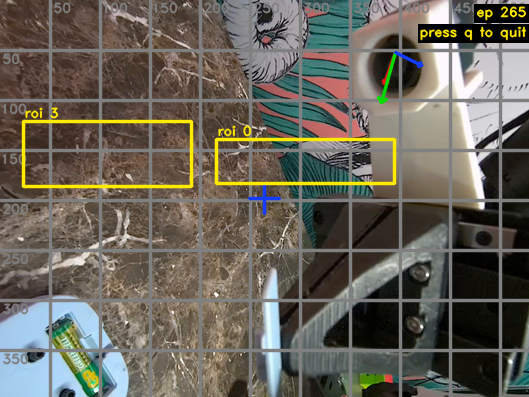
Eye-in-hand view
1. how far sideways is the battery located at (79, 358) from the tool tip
Maybe 123 millimeters to the left.
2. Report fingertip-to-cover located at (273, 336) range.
It measures 24 millimeters.
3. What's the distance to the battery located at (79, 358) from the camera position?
The depth is 187 millimeters.
